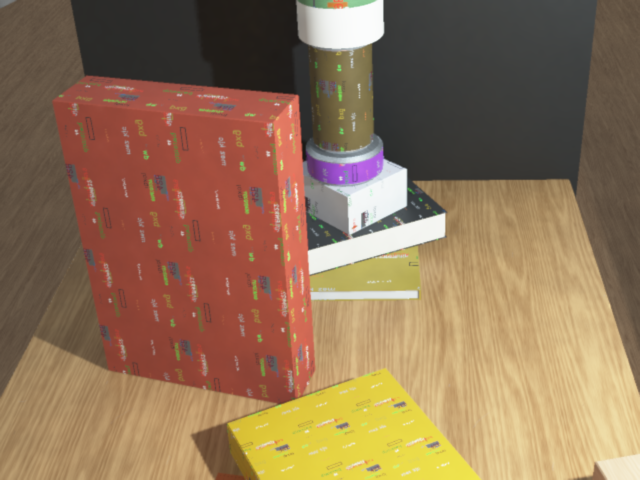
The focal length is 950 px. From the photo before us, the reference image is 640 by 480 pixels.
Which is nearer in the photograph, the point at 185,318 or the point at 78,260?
the point at 185,318

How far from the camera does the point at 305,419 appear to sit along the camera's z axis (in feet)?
2.665

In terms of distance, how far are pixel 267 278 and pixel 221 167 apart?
107 millimetres

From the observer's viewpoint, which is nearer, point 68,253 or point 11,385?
point 11,385

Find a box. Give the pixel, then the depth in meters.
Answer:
(193,232), 0.807 meters

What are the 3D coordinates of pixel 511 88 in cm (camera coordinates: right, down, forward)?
(23.3, -18.4, 116.0)

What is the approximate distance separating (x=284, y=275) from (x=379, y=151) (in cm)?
28.1

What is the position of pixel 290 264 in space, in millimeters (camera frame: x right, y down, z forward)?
(-25, 21, 807)

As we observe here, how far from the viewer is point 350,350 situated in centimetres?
94.4

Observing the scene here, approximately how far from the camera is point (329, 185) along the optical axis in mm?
1037

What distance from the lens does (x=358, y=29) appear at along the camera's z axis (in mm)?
944

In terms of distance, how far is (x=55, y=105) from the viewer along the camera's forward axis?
785 millimetres

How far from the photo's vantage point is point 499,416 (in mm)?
854

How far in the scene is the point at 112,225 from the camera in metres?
0.833

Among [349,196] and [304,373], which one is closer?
[304,373]

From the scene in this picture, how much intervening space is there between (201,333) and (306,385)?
0.370 ft

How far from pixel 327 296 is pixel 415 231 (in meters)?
0.132

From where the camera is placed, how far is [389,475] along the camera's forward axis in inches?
29.64
